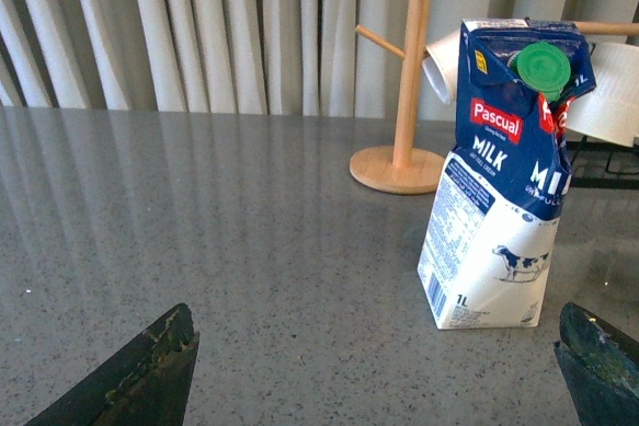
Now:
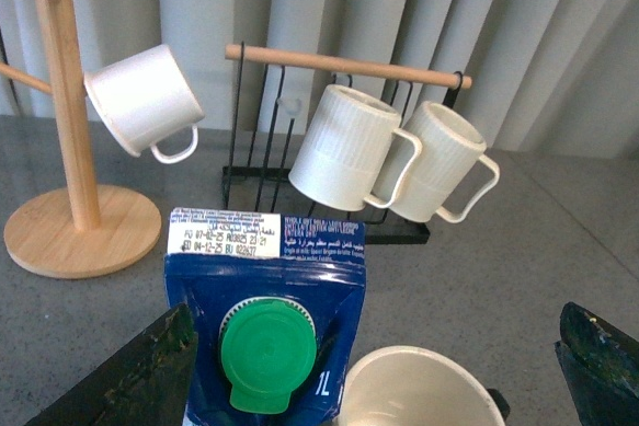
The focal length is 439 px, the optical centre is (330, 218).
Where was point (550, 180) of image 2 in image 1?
out of view
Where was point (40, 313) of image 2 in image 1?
[391, 209]
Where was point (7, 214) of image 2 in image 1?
[341, 162]
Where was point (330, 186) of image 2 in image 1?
[605, 121]
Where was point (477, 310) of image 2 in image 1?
out of view
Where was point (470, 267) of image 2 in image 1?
out of view
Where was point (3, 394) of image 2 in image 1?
[393, 243]
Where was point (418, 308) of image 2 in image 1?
out of view
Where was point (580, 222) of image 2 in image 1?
out of view
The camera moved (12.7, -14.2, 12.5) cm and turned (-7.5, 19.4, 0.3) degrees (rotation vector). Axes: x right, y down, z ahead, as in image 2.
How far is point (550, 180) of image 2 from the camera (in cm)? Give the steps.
In image 1: out of view, so can't triangulate
Estimated depth ~ 74.7 cm
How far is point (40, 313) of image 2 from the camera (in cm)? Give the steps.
In image 1: (391, 209)
Lens distortion: small
Corrected for the turn = (391, 209) rotated by (7.5, -19.4, -0.3) degrees = (240, 150)
Shift in x = 240 - 40 = 200 px
Pixels from centre = 240 - 330 = -90 px
Depth = (focal length * move right - pixels from centre * move ahead) / shift = (439 * 12.7 - (-90) * 12.5) / 200 = (5575.3 - (-1125)) / 200 = 6700.3 / 200 = 33.5 cm
